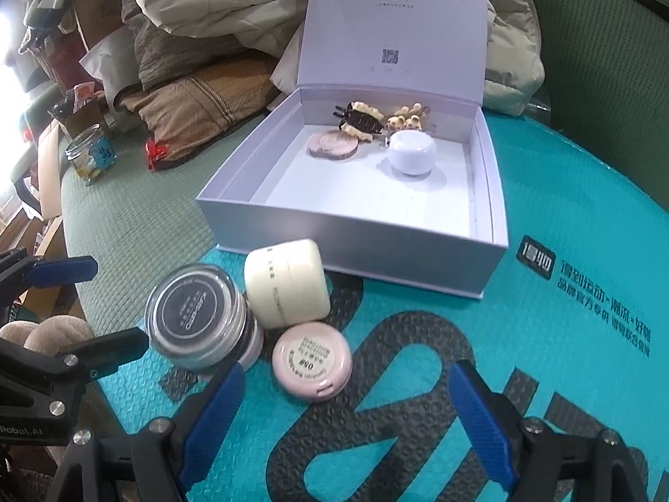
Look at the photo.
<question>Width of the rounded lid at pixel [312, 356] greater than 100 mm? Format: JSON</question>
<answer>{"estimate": false}</answer>
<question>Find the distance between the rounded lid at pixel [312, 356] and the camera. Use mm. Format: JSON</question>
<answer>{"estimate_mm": 172}</answer>
